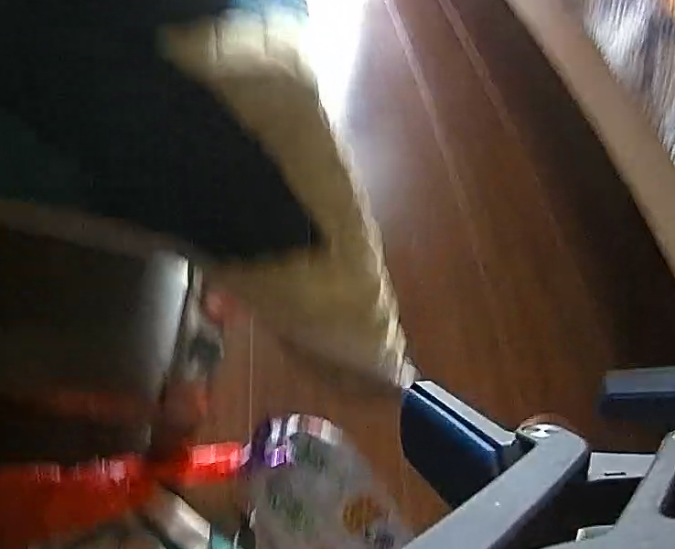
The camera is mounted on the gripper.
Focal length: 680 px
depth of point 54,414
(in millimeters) Roughly 461 millimeters.
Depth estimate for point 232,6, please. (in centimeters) Roughly 28.3 centimeters.
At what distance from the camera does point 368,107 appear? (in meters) Roughly 1.005 meters.
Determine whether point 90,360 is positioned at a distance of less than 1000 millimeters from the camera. Yes.
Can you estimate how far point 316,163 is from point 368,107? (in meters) Roughly 0.757 meters.
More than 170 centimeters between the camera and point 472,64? No.
